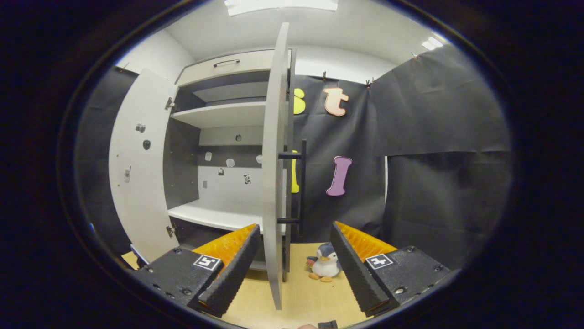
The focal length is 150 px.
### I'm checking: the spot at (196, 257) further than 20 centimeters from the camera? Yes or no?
no

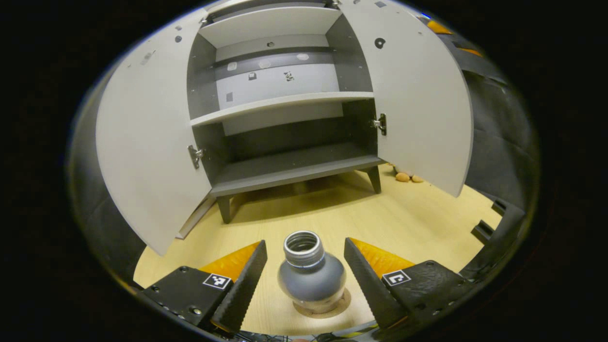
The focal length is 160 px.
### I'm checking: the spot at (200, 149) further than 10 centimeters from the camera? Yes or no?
yes

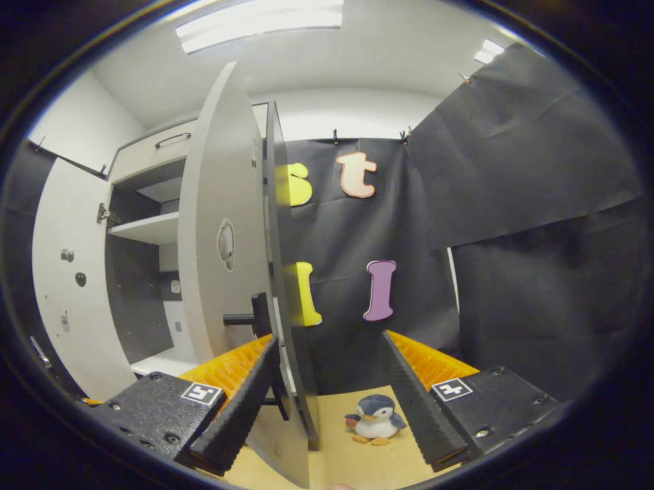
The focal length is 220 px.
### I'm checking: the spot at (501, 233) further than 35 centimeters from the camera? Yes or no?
yes

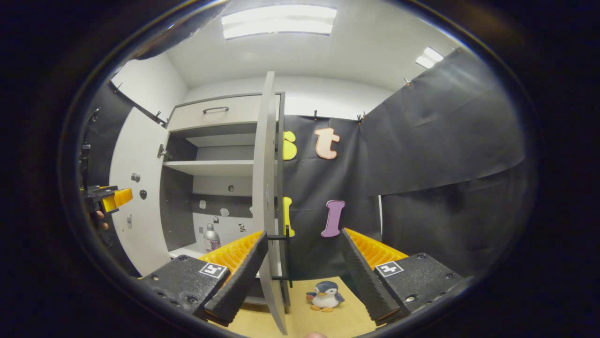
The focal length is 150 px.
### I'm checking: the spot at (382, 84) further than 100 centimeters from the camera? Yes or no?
yes

